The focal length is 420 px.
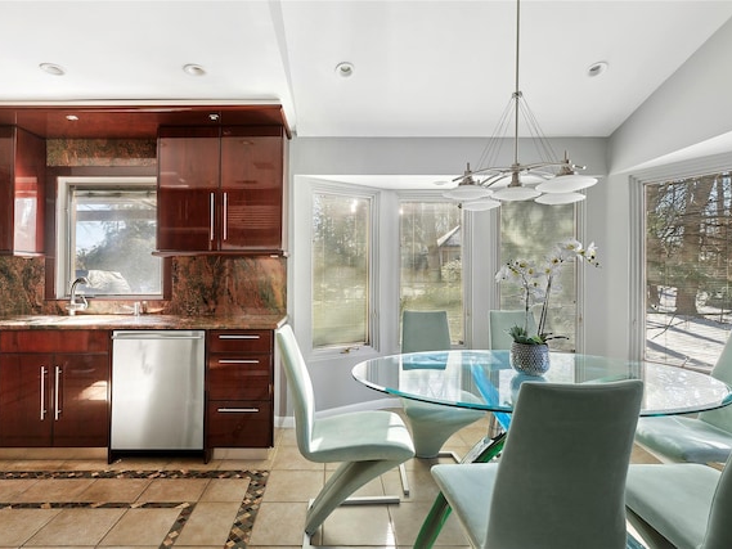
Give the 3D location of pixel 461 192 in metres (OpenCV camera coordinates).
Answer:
(0.46, -0.40, 2.03)

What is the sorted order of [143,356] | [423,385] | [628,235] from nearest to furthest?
[423,385], [143,356], [628,235]

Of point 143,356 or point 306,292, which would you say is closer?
point 143,356

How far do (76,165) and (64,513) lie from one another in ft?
8.32

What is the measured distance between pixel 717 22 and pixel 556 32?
887 mm

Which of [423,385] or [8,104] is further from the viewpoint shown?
[8,104]

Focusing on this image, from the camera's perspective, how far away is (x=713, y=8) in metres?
2.28

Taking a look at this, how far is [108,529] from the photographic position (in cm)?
211

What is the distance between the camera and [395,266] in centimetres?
387

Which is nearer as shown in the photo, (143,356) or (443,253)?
(143,356)

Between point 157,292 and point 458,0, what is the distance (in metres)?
3.00

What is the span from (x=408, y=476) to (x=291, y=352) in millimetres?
1200

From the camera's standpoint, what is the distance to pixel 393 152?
3.49 meters

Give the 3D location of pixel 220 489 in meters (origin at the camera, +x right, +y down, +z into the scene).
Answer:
(-0.85, 1.26, 2.49)

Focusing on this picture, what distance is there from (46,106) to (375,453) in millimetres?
3036

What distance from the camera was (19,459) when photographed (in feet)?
9.47

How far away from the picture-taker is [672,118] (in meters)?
2.76

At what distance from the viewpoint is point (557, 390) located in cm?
105

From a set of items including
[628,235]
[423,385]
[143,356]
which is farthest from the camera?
[628,235]

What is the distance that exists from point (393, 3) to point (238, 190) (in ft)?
5.23

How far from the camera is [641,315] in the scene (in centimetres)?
330

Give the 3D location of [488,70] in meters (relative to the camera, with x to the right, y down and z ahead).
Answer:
(0.82, -1.38, 2.81)

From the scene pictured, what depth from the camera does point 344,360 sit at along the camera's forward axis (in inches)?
145
